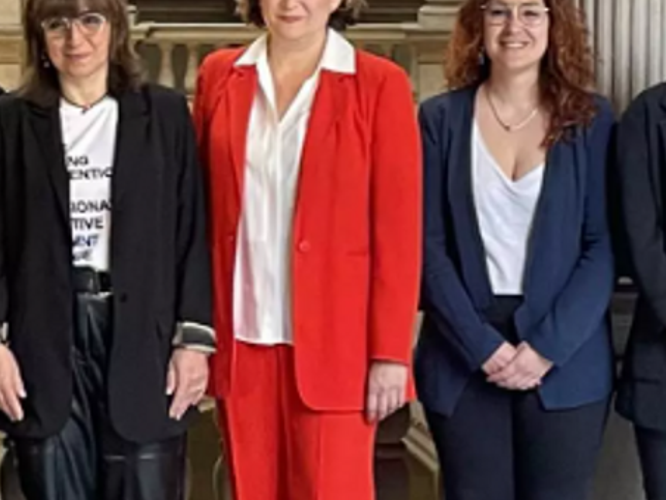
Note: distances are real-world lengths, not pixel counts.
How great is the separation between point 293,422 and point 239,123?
0.63 m

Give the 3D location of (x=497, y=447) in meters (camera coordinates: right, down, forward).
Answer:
(0.34, 0.41, 5.55)

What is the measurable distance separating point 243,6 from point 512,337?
34.8 inches

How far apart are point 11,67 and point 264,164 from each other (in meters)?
8.70

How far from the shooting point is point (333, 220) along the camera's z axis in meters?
5.39

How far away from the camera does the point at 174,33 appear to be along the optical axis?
1394 cm

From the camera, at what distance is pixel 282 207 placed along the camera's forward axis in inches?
214

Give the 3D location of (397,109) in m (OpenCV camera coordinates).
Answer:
(0.13, -0.28, 5.40)

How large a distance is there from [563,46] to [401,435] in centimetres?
137

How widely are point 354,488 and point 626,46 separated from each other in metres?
1.30

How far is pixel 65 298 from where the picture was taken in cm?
536

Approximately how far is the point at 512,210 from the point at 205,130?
2.16 ft

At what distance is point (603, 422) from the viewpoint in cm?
559

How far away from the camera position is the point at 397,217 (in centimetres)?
539

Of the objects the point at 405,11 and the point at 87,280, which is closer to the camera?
the point at 87,280

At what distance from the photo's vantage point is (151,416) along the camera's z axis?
5.38m

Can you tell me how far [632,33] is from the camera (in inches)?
241

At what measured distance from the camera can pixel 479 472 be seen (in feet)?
18.2

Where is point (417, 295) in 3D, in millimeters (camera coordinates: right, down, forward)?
(173, 94, 5449)

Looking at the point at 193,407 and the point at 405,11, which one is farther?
the point at 405,11

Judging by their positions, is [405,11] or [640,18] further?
[405,11]
